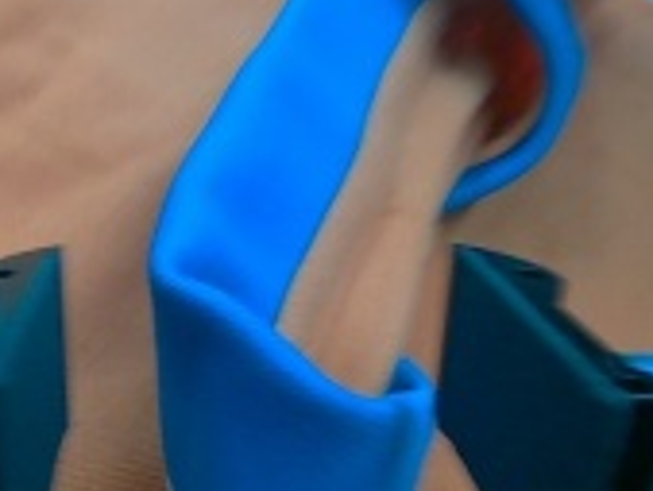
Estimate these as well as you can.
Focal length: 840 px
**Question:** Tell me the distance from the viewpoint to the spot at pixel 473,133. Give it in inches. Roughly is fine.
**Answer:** 9 in

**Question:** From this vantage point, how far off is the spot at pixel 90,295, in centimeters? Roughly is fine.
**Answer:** 17 cm

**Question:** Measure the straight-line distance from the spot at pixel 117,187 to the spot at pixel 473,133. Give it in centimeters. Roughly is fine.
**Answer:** 10 cm

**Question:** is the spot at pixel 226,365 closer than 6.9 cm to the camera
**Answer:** no

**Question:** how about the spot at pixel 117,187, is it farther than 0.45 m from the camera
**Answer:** no

